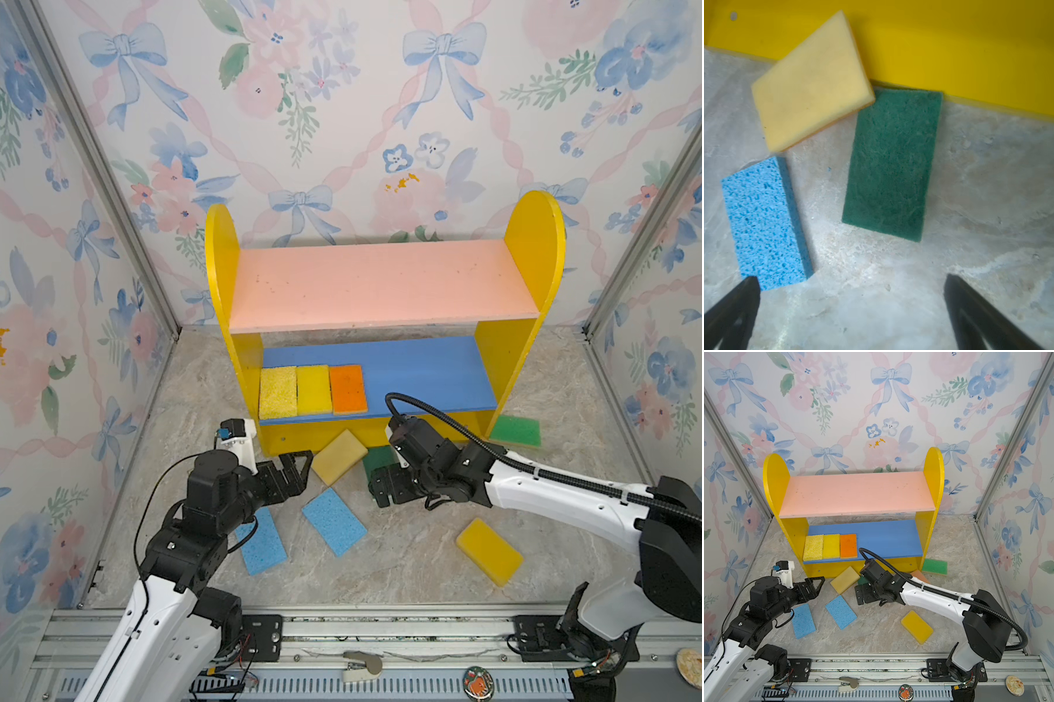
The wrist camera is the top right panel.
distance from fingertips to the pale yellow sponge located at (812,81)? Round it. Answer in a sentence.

The gap from the gripper tips to the pale yellow sponge located at (812,81) is around 15 cm.

